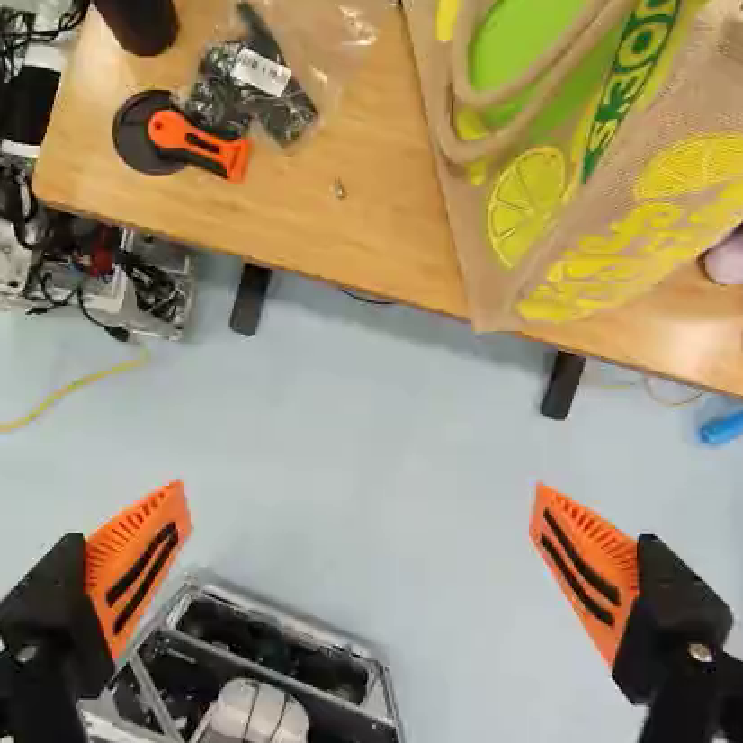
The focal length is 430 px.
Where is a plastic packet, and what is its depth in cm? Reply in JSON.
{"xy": [276, 69], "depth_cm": 43.2}
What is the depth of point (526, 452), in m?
1.188
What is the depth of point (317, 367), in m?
1.154
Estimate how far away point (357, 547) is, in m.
1.147
